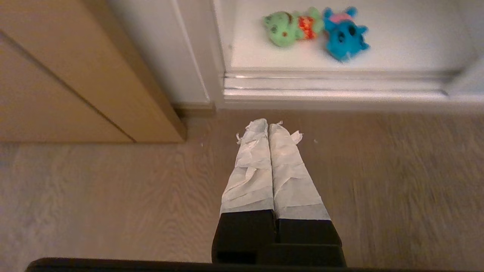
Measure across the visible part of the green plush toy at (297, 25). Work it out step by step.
True size ≈ 16.9 cm
Endpoints: (267, 32), (322, 20)
Apparent size = √((322 − 267)² + (32 − 20)²) = 56 px
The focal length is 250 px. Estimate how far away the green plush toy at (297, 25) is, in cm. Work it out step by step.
Depth = focal length × true size / apparent size = 250 × 16.9 / 56 = 75.4 cm
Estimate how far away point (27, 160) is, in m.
0.772
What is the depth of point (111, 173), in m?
0.734
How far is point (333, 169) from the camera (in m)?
0.704
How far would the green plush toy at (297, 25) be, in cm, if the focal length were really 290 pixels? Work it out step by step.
Depth = focal length × true size / apparent size = 290 × 16.9 / 56 = 87.5 cm
